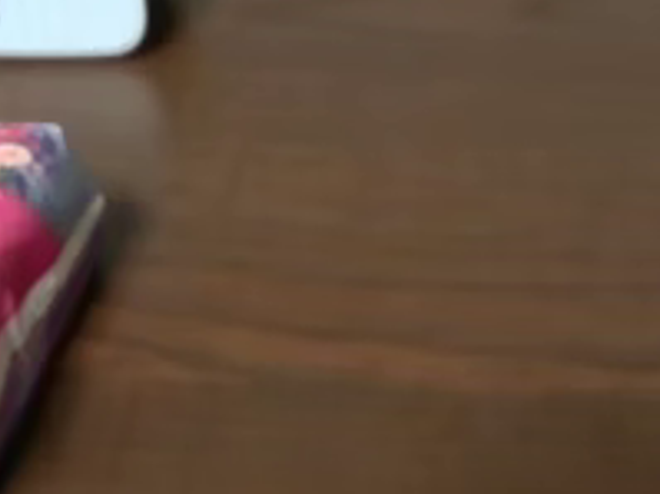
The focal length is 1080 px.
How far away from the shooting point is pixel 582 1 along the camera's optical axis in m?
0.51

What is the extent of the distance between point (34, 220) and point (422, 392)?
0.12 meters

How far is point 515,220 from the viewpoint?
38.3 centimetres

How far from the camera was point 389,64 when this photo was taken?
47.4 centimetres

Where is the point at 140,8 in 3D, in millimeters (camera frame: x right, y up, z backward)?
(-81, 105, -473)

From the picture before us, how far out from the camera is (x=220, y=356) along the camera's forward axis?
341mm

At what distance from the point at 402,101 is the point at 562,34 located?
9.4 cm

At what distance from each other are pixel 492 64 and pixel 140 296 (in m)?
0.19

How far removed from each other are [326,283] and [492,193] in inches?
2.94

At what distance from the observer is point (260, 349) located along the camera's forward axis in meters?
0.34

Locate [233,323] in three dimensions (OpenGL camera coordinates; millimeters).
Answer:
(-29, -23, -353)

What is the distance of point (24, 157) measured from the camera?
13.25 inches

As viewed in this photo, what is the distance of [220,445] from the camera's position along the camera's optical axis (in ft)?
1.03

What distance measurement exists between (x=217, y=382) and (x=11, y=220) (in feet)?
0.25

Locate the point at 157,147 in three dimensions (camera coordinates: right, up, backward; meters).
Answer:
(-0.066, 0.040, -0.433)

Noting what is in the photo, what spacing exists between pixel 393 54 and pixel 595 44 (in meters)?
0.09

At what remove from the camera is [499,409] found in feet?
1.03

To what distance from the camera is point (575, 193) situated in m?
0.39
